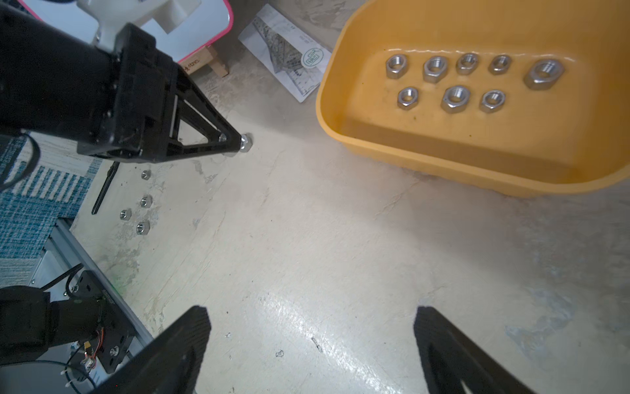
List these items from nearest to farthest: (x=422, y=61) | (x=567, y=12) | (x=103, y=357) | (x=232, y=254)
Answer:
(x=567, y=12) → (x=422, y=61) → (x=232, y=254) → (x=103, y=357)

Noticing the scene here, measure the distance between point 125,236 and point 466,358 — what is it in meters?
0.55

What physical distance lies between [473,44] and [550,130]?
4.51 inches

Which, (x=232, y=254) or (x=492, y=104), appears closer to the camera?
(x=492, y=104)

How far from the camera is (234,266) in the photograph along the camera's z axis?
0.32 meters

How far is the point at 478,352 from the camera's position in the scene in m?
0.07

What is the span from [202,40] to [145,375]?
0.45 meters

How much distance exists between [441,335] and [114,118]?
17.8cm

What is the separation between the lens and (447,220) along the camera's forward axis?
0.23 meters

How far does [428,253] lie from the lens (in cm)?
22.7

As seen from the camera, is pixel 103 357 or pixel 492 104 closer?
pixel 492 104

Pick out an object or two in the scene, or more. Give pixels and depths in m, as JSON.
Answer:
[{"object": "thin black stick", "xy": [104, 191], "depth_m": 0.495}, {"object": "printed paper sheet", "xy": [290, 67], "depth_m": 0.352}, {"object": "box", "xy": [426, 161], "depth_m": 0.185}]

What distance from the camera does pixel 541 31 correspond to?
0.21m

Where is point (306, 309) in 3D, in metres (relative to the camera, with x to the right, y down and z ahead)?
(-0.005, 0.126, 0.264)

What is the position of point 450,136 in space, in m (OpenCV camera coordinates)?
(0.152, -0.060, 0.241)

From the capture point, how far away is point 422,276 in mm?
225

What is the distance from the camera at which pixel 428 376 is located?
0.09m

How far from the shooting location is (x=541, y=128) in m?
0.21
